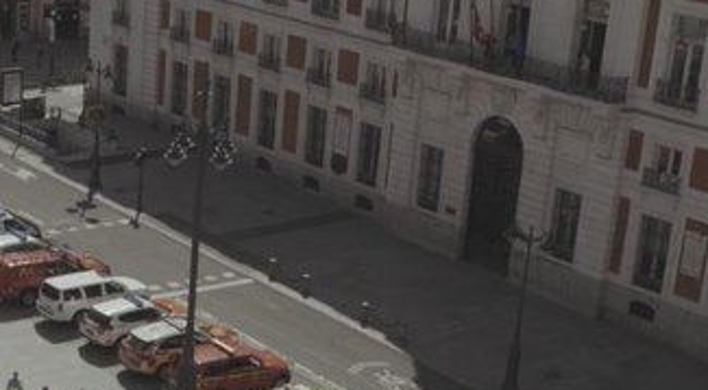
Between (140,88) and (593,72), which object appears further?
(140,88)

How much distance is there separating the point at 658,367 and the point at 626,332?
2.73 meters

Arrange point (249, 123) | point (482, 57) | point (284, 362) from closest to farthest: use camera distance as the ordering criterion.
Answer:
1. point (284, 362)
2. point (482, 57)
3. point (249, 123)

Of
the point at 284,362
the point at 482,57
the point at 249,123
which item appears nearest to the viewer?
the point at 284,362

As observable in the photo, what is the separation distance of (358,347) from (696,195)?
38.5ft

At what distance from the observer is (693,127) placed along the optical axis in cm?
4602

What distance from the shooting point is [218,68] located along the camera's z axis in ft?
209

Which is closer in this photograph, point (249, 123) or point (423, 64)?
point (423, 64)

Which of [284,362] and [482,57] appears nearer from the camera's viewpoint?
[284,362]

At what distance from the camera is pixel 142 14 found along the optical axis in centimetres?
6708

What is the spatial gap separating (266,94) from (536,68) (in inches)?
628

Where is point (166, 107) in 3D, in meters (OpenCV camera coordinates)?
(-8.93, -4.17, 67.17)

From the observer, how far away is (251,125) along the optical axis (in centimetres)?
6292

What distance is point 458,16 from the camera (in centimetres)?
5276

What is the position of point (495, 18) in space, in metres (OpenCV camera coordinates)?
(4.97, -6.24, 51.12)

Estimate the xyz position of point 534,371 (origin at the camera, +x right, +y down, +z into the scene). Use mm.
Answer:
(5541, 5450, 44386)

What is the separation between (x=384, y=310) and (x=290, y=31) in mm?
16440

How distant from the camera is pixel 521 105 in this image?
50.1 meters

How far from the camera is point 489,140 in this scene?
52.2 m

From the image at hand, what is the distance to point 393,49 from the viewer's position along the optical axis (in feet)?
177

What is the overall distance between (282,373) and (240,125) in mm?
24368

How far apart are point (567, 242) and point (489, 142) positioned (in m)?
4.83

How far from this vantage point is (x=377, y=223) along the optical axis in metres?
57.1
